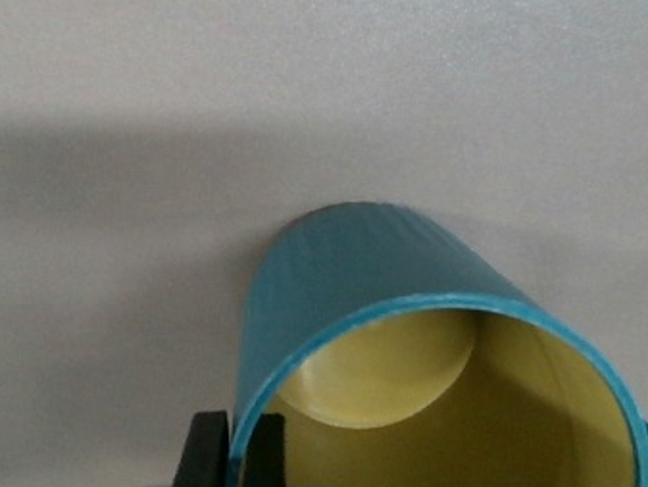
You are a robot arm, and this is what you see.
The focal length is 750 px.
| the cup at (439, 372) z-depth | 223 mm |
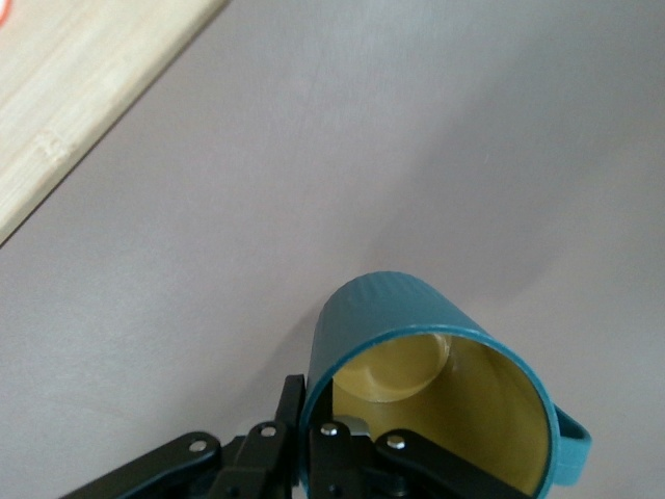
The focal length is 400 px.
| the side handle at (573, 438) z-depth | 142 mm |
